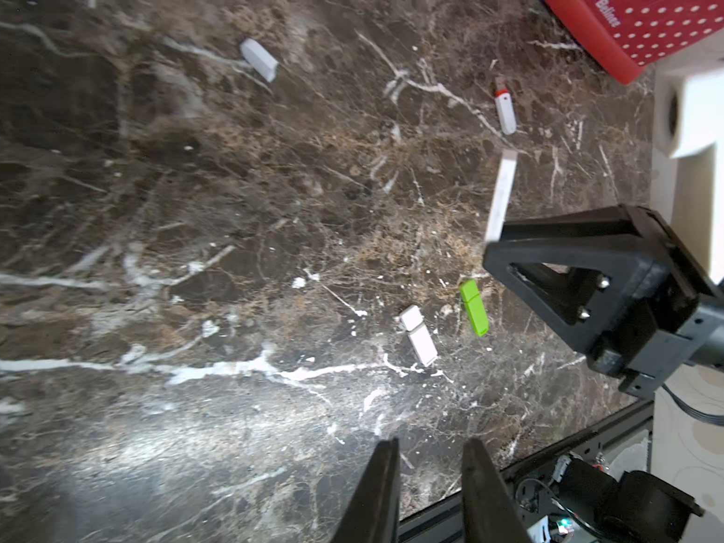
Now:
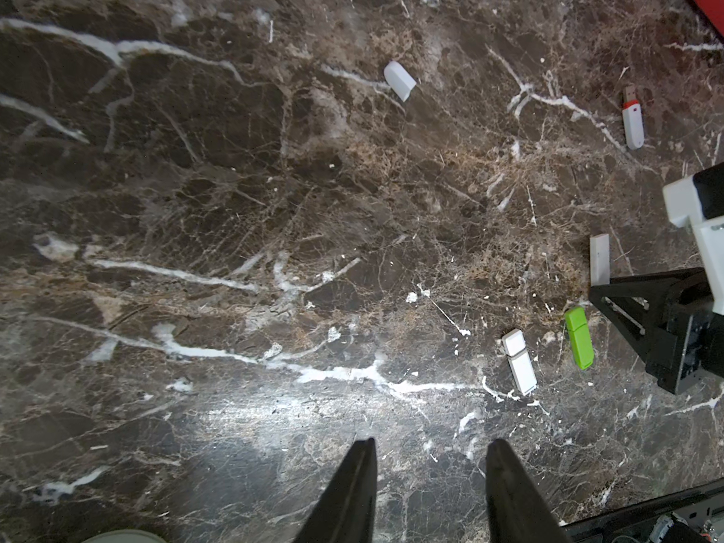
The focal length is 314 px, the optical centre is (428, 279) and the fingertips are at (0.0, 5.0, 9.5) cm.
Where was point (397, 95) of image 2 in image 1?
[260, 75]
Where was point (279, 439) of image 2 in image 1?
[153, 448]
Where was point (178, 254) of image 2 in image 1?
out of view
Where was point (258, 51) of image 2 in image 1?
[76, 17]
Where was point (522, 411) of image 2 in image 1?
[426, 382]
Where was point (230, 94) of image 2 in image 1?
[41, 64]
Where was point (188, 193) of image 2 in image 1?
out of view
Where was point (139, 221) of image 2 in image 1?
out of view
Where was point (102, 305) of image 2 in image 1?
out of view
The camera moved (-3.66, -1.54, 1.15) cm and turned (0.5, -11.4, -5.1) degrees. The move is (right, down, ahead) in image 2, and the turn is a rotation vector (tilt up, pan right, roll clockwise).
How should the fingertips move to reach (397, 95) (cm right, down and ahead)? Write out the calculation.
In image 1: (260, 75)
Lens distortion: small
Corrected for the turn = (260, 75) rotated by (-0.5, 11.4, 5.1) degrees = (351, 83)
Parallax in x = 351 − 397 = -46 px
Pixels from centre = 351 − 428 = -77 px
Depth = (focal length × move right − pixels from centre × move ahead) / parallax = (314 × (-3.66) − (-77) × 1.15) / (-46) = (-1149.24 − (-88.55)) / (-46) = -1060.69 / (-46) = 23.1 cm
Right of the camera ≈ -2.3 cm
Down from the camera ≈ -12.8 cm
From the fingertips = (right, down, depth) − fingertips = (-2.3, -12.8, 23.1) − (0.0, 5.0, 9.5) = (-2.3, -17.8, 13.6) cm
Is that point where the fingertips would close? no
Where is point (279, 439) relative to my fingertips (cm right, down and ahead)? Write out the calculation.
In image 1: (153, 448)
Lens distortion: small
Corrected for the turn = (153, 448) rotated by (-0.5, 11.4, 5.1) degrees = (236, 409)
Parallax in x = 236 − 279 = -43 px
Pixels from centre = 236 − 428 = -192 px
Depth = (focal length × move right − pixels from centre × move ahead) / parallax = (314 × (-3.66) − (-192) × 1.15) / (-43) = (-1149.24 − (-220.8)) / (-43) = -928.44 / (-43) = 21.6 cm
Right of the camera ≈ -10.3 cm
Down from the camera ≈ 10.3 cm
From the fingertips = (right, down, depth) − fingertips = (-10.3, 10.3, 21.6) − (0.0, 5.0, 9.5) = (-10.3, 5.3, 12.1) cm
Is that point where the fingertips would close? no
